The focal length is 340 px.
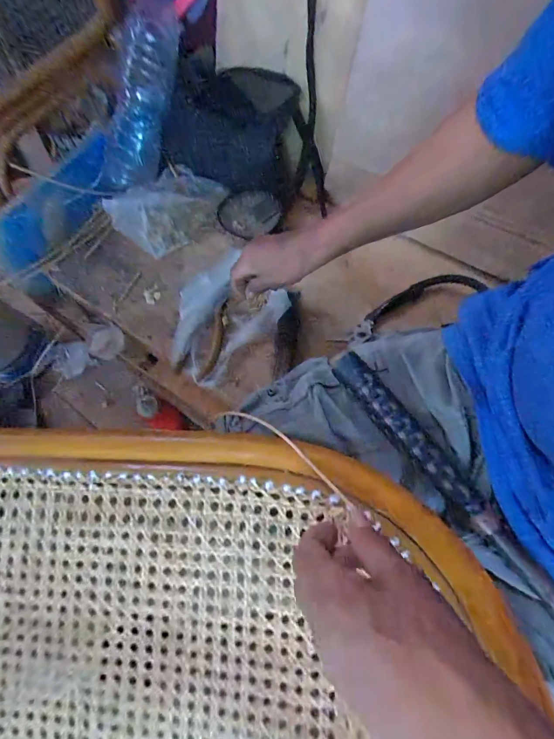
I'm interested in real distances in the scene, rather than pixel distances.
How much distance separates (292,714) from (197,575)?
0.13 metres

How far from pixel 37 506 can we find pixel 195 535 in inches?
5.79

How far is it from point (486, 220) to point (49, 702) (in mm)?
709

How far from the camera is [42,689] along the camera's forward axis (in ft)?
0.98

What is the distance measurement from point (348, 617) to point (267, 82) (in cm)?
67.5

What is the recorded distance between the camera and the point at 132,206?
0.50 meters

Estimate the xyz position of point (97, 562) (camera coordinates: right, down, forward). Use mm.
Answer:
(-158, 170, 301)

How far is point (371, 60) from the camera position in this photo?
0.51 meters

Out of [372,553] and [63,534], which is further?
[63,534]

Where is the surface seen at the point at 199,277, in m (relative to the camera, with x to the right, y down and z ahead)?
(-0.119, -0.141, 0.523)

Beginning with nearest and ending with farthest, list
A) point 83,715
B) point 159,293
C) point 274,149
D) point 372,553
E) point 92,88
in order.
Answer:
point 372,553
point 83,715
point 159,293
point 274,149
point 92,88

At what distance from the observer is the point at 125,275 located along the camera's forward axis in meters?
0.53

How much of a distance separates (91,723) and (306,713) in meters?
0.19

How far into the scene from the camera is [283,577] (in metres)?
0.28

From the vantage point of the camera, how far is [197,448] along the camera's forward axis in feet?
1.01

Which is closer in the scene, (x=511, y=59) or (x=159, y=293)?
(x=511, y=59)

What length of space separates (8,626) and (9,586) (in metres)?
0.04

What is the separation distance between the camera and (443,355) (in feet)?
1.05

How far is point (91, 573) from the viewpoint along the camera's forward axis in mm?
301

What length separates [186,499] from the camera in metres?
0.30

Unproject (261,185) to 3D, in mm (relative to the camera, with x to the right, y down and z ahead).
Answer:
(-26, -302, 563)

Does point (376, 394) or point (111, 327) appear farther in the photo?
point (111, 327)

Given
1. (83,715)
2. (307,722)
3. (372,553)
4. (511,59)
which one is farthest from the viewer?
(83,715)
